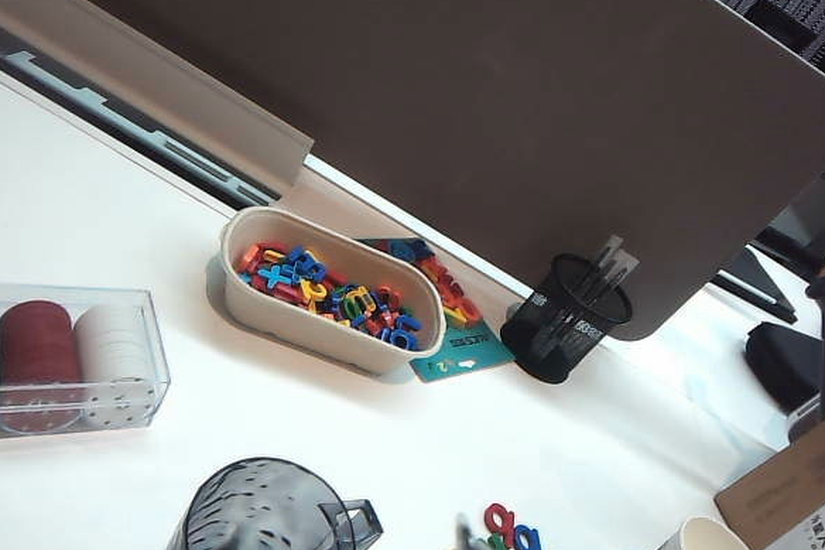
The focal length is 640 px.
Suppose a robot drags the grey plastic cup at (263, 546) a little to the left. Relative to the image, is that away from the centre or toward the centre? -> away from the centre
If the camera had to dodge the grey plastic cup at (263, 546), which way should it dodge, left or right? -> right
